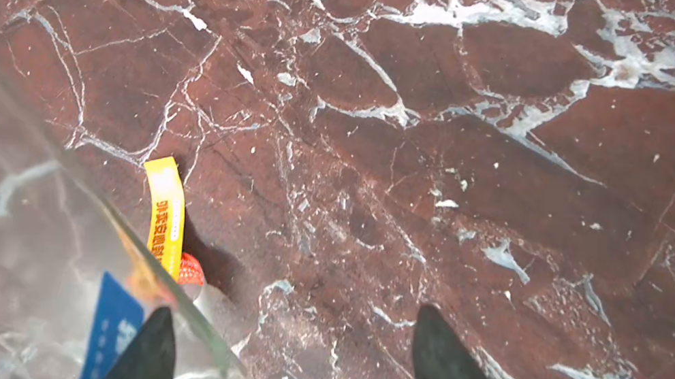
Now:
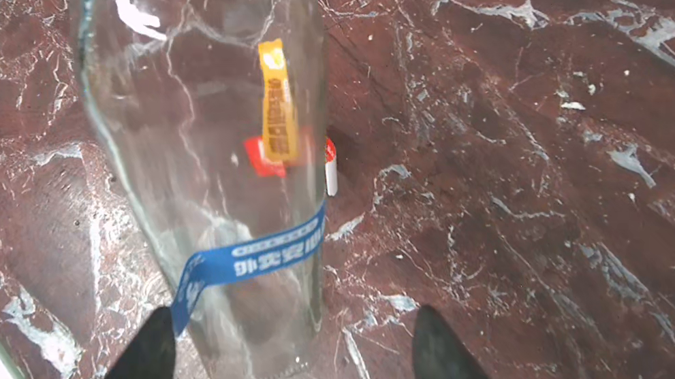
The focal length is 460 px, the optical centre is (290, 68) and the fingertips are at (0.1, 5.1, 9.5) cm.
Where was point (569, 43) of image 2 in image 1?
[440, 140]
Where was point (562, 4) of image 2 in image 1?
[432, 100]
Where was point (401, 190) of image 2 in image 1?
[285, 307]
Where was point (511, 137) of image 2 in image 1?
[388, 241]
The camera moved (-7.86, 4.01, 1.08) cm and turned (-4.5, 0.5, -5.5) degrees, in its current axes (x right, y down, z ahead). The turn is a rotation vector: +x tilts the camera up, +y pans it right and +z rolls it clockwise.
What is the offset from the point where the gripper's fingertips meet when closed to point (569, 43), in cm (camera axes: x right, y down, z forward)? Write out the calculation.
In image 1: (440, 140)
Lens distortion: small
Without the rotation = (440, 140) rotated by (4.5, -0.5, 5.5) degrees = (428, 117)
Disparity in x = 428 - 569 = -141 px
Pixels from centre = 428 - 290 = 138 px
Depth = (focal length * move right - pixels from centre * move ahead) / disparity = (460 * (-7.86) - 138 * 1.08) / (-141) = (-3615.6 - 149.04) / (-141) = -3764.64 / (-141) = 26.7 cm
Right of the camera = (x - centre x) * depth / focal length = (569 - 290) * 26.7 / 460 = 16.2 cm
Down from the camera = (y - centre y) * depth / focal length = (43 - 68) * 26.7 / 460 = -1.5 cm
Offset = (right, down, depth) - fingertips = (16.2, -1.5, 26.7) - (0.1, 5.1, 9.5) = (16.1, -6.6, 17.2) cm
Is that point where the fingertips would close? no
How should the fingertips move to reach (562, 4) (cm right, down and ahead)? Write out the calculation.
In image 1: (432, 100)
Lens distortion: small
Without the rotation = (432, 100) rotated by (4.5, -0.5, 5.5) degrees = (425, 77)
Disparity in x = 425 - 562 = -137 px
Pixels from centre = 425 - 290 = 135 px
Depth = (focal length * move right - pixels from centre * move ahead) / disparity = (460 * (-7.86) - 135 * 1.08) / (-137) = (-3615.6 - 145.8) / (-137) = -3761.4 / (-137) = 27.5 cm
Right of the camera: about 16.3 cm
Down from the camera: about -3.6 cm
Offset = (right, down, depth) - fingertips = (16.3, -3.6, 27.5) - (0.1, 5.1, 9.5) = (16.2, -8.7, 18.0) cm
Is that point where the fingertips would close? no
